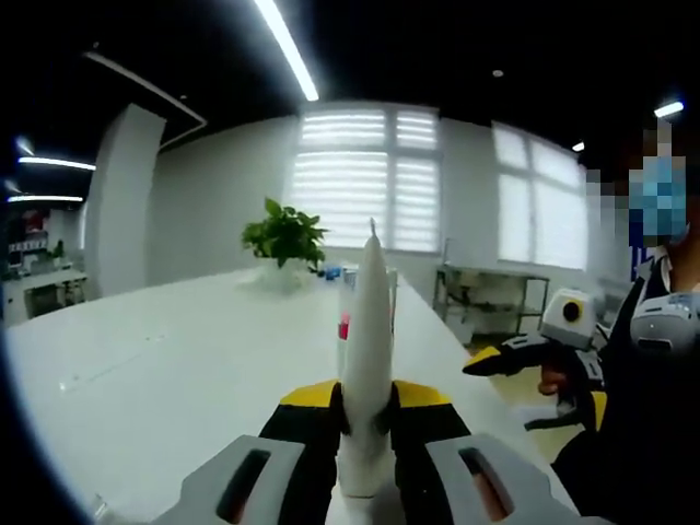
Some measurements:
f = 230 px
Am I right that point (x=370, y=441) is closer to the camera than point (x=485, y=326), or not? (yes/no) Yes.
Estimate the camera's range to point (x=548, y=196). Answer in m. 2.1
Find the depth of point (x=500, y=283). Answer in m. 2.1
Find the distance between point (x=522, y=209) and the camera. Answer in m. 2.1
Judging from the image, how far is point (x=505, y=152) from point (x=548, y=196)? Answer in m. 0.8
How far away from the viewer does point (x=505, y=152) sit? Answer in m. 2.1
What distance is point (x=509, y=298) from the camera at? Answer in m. 2.1
